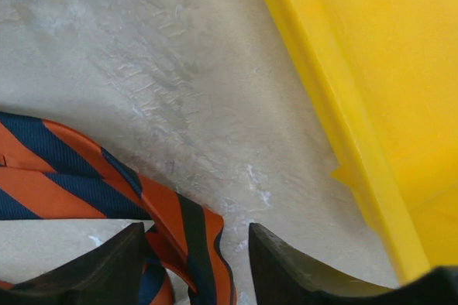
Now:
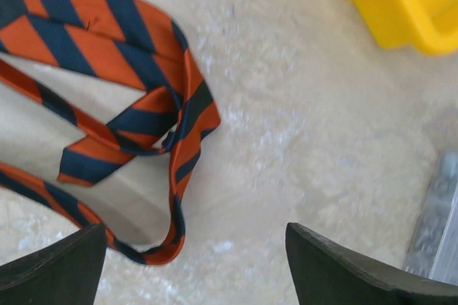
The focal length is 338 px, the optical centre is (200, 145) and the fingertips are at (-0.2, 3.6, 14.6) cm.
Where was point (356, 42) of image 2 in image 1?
[338, 214]
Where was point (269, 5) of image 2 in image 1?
[223, 162]
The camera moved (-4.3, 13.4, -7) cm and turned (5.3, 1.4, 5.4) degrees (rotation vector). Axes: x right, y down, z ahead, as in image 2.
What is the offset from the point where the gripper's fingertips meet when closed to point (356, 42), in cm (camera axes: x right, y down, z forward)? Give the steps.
In image 1: (338, 214)
Lens distortion: small
Corrected for the turn = (338, 214) rotated by (-5.3, -1.4, -5.4) degrees = (339, 233)
Shift in y = 233 − 42 = 191 px
Pixels from centre = 233 − 145 = 88 px
Depth = (focal length × move down − pixels from centre × move ahead) ÷ shift = (338 × 13.4 − 88 × (-7)) ÷ 191 = (4529.2 − (-616)) ÷ 191 = 5145.2 ÷ 191 = 26.9 cm
Right of the camera = (x − centre x) × depth ÷ focal length = (356 − 200) × 26.9 ÷ 338 = 12.4 cm
Down from the camera = (y − centre y) × depth ÷ focal length = (42 − 145) × 26.9 ÷ 338 = -8.2 cm
Offset = (right, down, depth) − fingertips = (12.4, -8.2, 26.9) − (-0.2, 3.6, 14.6) = (12.6, -11.8, 12.3) cm
If I closed now, would that point be between the fingertips? no
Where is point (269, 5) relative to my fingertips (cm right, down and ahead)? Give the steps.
In image 1: (223, 162)
Lens distortion: small
Corrected for the turn = (223, 162) rotated by (-5.3, -1.4, -5.4) degrees = (218, 192)
Shift in y = 192 − 5 = 187 px
Pixels from centre = 192 − 145 = 47 px
Depth = (focal length × move down − pixels from centre × move ahead) ÷ shift = (338 × 13.4 − 47 × (-7)) ÷ 187 = (4529.2 − (-329)) ÷ 187 = 4858.2 ÷ 187 = 26.0 cm
Right of the camera = (x − centre x) × depth ÷ focal length = (269 − 200) × 26.0 ÷ 338 = 5.3 cm
Down from the camera = (y − centre y) × depth ÷ focal length = (5 − 145) × 26.0 ÷ 338 = -10.8 cm
Offset = (right, down, depth) − fingertips = (5.3, -10.8, 26.0) − (-0.2, 3.6, 14.6) = (5.5, -14.4, 11.4) cm
If I closed now, would that point be between the fingertips? no
